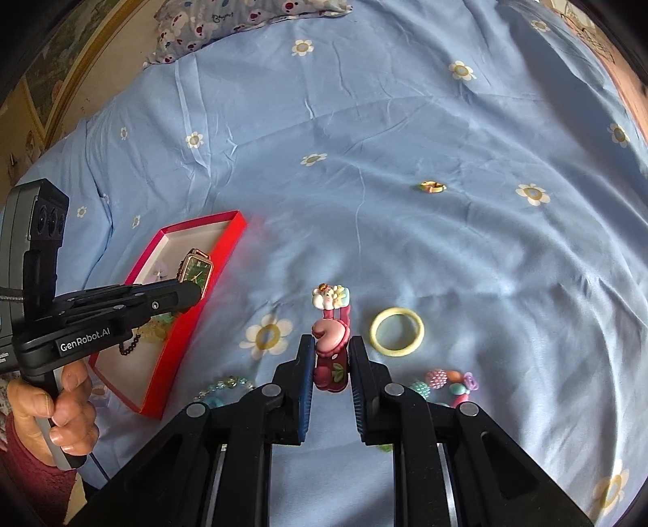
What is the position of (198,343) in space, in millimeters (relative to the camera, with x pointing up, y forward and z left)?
(-67, 225, 134)

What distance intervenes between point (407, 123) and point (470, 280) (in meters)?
0.312

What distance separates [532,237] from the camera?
0.543 feet

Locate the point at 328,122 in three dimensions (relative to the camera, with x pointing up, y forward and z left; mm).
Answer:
(290, 401, 1)

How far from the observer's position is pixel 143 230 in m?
0.526

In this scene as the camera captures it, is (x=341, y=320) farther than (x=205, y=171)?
No

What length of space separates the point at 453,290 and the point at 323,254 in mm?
130

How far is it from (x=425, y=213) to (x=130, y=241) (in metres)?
0.718

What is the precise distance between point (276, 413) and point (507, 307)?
17.4cm

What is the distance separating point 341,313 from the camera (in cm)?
13.0

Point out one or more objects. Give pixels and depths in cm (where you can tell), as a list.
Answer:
- yellow ring-shaped hair tie [397,330]
- colourful bead bracelet [445,384]
- pink hair clip [330,338]: 11.3 cm
- patterned pillow [242,16]

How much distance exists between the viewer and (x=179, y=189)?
1.700 ft

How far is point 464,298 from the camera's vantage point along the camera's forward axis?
170mm

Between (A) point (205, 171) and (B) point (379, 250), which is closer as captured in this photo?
(B) point (379, 250)

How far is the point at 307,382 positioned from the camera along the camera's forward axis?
0.272 feet

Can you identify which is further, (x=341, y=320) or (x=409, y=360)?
(x=409, y=360)

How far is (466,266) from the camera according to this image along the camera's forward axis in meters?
0.183

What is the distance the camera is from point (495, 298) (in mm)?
160
